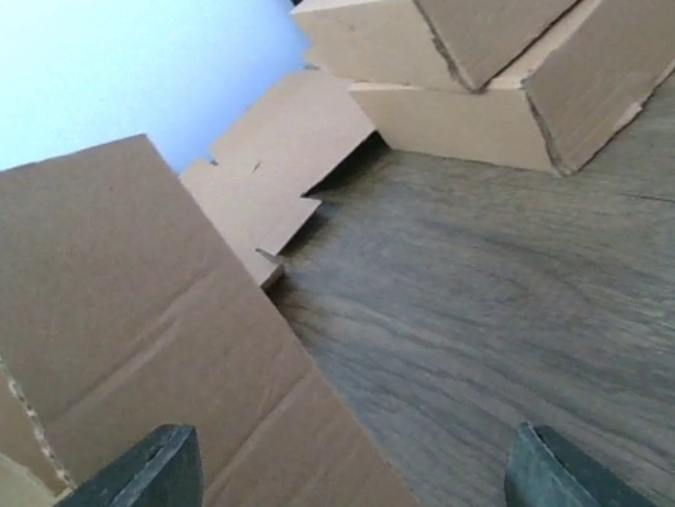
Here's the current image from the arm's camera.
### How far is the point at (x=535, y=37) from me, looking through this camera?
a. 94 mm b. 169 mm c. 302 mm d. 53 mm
c

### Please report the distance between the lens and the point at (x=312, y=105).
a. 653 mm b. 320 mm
a

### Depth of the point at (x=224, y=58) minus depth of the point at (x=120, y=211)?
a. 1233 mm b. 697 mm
b

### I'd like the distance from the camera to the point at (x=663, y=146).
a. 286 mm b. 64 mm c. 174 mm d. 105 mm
a

